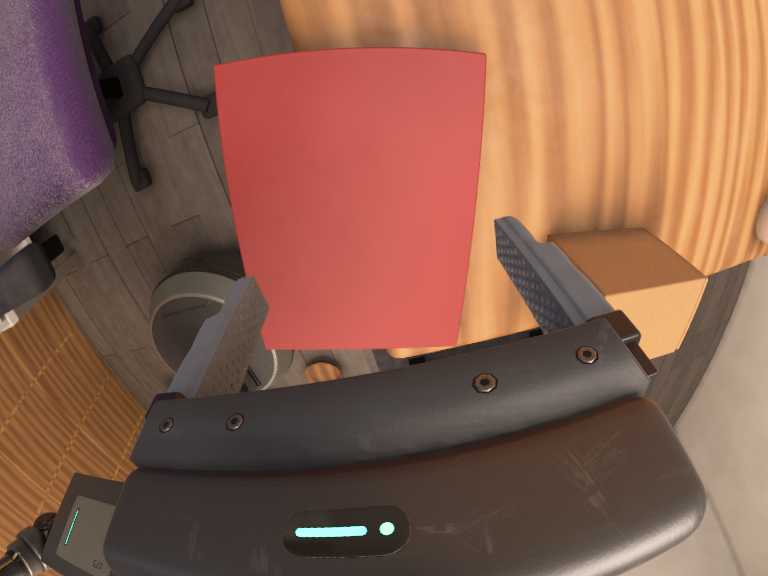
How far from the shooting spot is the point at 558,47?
23.4cm

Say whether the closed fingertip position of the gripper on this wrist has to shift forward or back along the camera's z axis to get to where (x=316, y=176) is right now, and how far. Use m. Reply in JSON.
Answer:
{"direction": "forward", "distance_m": 0.120}

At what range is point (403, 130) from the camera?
0.254 m

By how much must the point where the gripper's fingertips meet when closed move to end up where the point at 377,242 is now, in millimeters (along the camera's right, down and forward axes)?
(-1, -31, 156)

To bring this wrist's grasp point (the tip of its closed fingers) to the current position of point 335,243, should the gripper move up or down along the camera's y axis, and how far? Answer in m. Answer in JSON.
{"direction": "up", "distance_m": 0.030}

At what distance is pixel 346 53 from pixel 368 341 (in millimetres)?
283

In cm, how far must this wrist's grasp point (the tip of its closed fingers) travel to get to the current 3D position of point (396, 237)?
15.9

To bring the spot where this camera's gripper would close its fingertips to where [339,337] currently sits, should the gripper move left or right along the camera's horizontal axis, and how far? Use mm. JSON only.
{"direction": "left", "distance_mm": 44}

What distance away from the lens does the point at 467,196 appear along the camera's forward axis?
0.286m

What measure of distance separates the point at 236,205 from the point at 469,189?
20.6cm

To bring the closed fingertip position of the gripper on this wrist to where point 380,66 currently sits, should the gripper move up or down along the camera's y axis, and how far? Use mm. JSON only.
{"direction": "up", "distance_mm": 159}

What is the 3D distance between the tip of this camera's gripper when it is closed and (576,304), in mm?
90

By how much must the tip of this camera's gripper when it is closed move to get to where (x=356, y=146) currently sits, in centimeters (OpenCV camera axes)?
(-1.8, -10.4, 10.8)

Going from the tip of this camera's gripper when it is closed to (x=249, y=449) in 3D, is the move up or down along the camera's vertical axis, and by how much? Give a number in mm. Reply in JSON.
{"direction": "down", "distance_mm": 41}

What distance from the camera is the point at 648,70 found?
0.234m

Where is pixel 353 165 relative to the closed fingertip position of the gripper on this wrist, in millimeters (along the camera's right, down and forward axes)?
(-21, -90, 117)

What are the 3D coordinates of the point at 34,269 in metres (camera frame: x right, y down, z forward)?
(-0.528, -0.028, 0.327)

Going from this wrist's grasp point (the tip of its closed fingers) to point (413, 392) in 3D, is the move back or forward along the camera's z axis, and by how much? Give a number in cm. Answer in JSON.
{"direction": "back", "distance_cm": 9.2}

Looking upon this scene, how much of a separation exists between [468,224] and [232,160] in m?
0.216

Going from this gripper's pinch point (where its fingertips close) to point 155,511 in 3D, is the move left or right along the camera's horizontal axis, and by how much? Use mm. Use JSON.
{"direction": "left", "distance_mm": 39}
